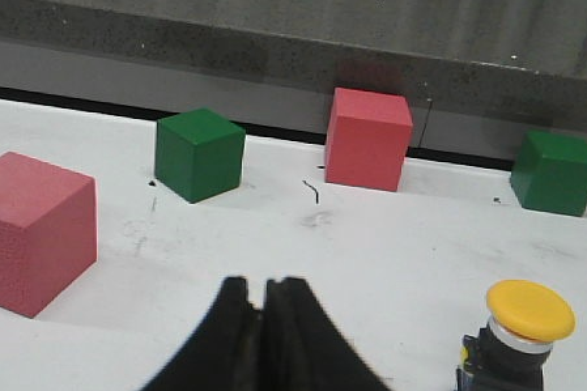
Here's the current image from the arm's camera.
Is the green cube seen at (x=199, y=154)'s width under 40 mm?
Nope

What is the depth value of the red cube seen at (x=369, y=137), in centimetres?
The depth is 49.2 cm.

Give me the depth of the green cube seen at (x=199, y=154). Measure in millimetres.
445 mm from the camera.

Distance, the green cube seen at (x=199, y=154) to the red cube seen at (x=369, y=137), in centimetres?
The distance is about 13.4 cm.

